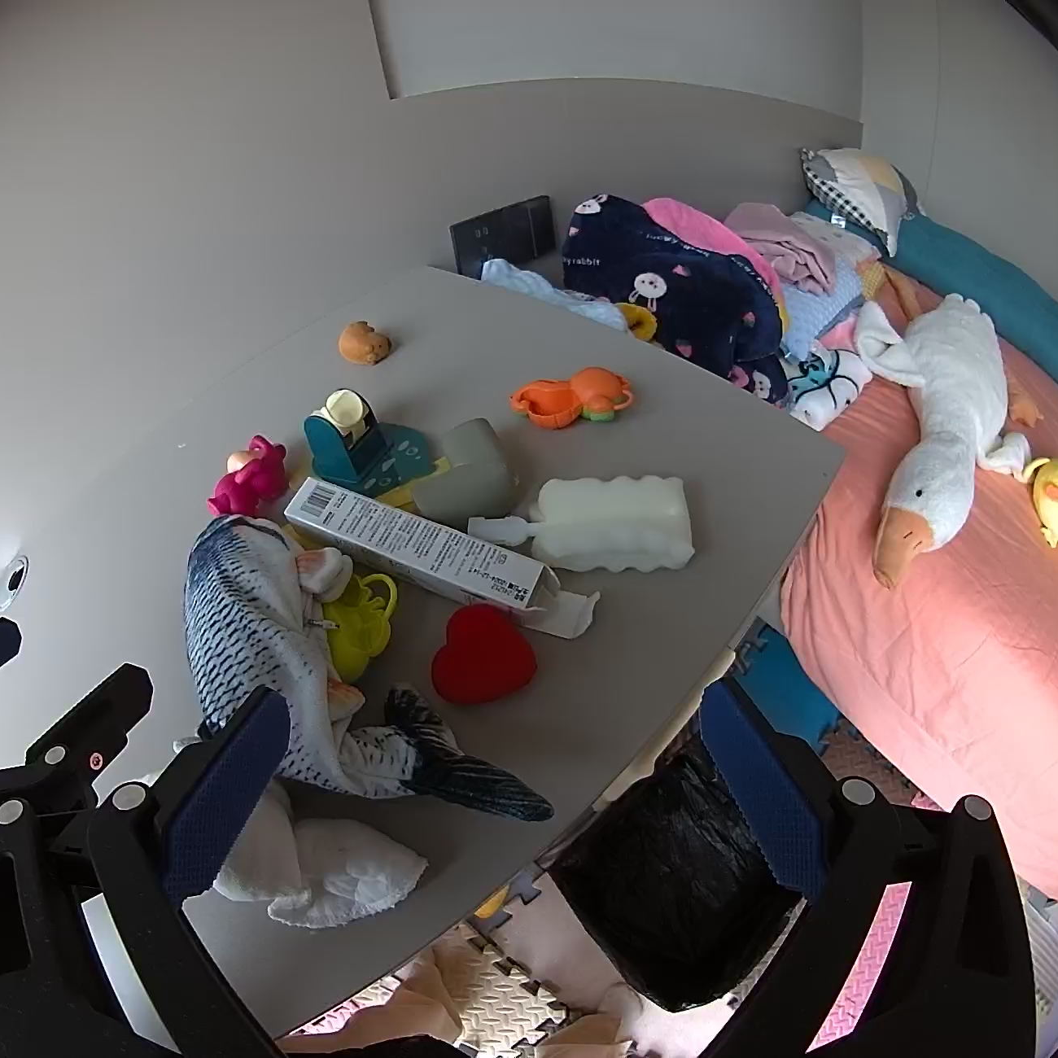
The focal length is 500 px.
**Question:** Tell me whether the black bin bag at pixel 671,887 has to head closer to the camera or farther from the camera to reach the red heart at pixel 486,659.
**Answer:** Closer

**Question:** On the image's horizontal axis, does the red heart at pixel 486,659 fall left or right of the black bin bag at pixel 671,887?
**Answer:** Left

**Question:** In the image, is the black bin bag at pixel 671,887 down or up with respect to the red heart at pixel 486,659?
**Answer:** Down

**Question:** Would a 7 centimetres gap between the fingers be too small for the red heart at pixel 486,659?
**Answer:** No

